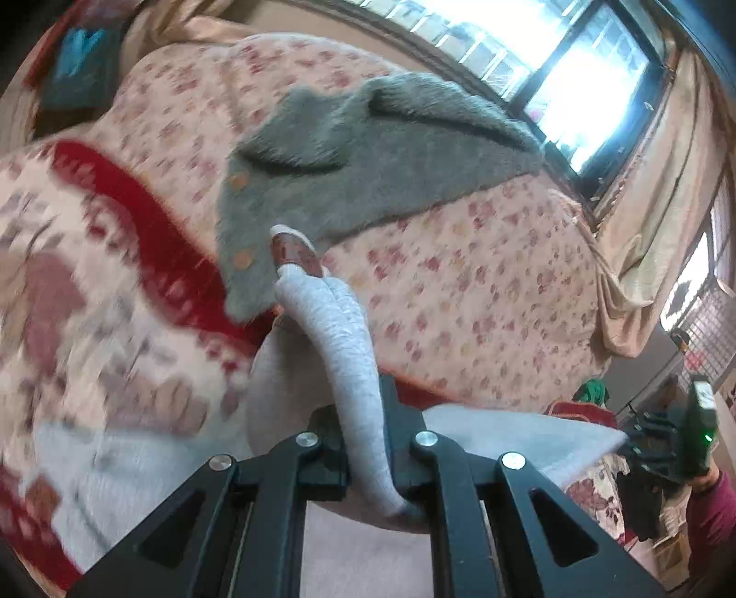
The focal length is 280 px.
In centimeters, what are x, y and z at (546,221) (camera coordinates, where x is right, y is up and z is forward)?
(42.3, 20.5, 54.1)

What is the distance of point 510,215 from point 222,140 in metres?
0.570

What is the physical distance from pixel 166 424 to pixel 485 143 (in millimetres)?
653

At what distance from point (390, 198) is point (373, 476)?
1.366 feet

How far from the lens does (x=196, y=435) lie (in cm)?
22.7

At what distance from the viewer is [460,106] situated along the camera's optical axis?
386 mm

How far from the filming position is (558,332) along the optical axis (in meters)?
0.658

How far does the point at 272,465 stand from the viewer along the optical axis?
0.067 metres

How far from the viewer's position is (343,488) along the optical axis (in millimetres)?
67

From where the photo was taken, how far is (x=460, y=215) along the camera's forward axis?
1.612 ft

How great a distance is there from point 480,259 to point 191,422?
0.542 meters

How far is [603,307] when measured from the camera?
2.069ft

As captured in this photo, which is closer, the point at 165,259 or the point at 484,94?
the point at 165,259

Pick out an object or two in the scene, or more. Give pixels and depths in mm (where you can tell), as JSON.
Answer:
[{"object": "small reddish label", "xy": [295, 250]}, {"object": "light grey pants", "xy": [340, 349], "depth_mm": 96}, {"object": "red patterned blanket", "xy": [152, 229], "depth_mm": 311}, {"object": "dark grey fleece garment", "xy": [368, 166], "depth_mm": 402}, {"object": "bright window", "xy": [574, 60]}]

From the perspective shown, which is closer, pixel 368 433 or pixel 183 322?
pixel 368 433

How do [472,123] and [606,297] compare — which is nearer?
[472,123]

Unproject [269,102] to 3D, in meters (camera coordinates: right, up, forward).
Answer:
(-0.164, 0.350, 0.365)

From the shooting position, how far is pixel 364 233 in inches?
18.46
